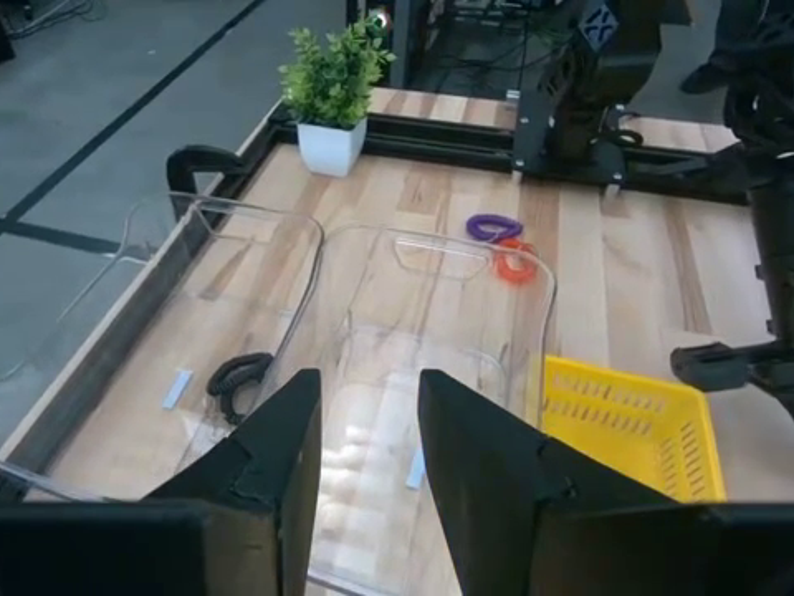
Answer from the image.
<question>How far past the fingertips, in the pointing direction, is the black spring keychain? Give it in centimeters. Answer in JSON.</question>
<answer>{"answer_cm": 30.1}</answer>
